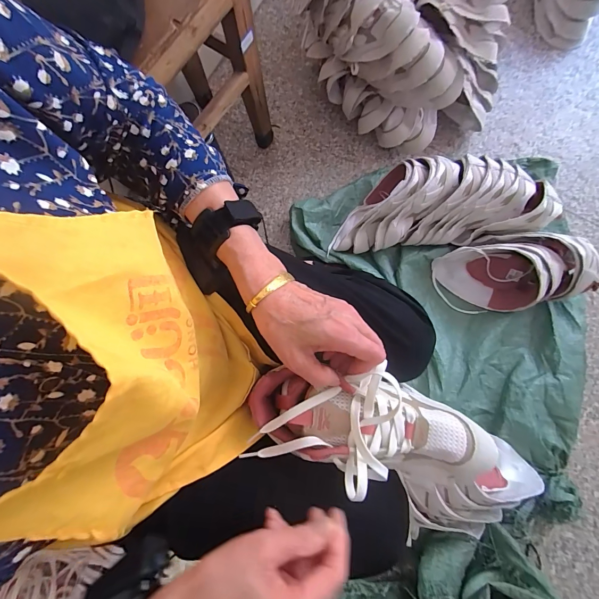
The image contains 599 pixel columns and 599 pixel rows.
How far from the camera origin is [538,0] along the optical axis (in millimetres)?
1023

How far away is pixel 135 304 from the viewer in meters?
0.238

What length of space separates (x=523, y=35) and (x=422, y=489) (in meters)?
1.308

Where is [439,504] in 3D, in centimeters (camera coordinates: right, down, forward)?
(25.6, 37.3, 59.7)

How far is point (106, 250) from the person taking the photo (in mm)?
227

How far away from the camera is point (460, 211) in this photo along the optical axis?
2.376ft

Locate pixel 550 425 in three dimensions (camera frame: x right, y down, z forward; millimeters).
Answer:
(546, 274, 711)

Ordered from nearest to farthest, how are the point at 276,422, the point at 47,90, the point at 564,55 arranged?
the point at 47,90
the point at 276,422
the point at 564,55

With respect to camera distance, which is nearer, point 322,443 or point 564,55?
point 322,443

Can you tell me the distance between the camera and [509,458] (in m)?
0.714

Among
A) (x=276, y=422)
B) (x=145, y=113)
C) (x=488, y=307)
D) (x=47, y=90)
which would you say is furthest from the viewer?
(x=488, y=307)

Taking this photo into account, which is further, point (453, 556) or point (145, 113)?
point (453, 556)

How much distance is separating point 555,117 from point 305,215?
31.16 inches

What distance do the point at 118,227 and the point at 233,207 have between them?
98mm

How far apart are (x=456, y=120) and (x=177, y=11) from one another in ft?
2.508

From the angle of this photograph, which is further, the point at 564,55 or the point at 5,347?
the point at 564,55

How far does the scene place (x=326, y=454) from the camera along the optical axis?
1.044 feet

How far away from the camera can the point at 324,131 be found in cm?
92.6

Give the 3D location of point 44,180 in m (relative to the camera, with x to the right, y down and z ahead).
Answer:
(-0.170, -0.079, 0.218)

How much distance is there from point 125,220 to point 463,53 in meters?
0.981

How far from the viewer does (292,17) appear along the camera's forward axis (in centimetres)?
103.8

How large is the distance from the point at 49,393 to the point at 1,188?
0.407 feet

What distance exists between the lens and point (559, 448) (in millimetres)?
708
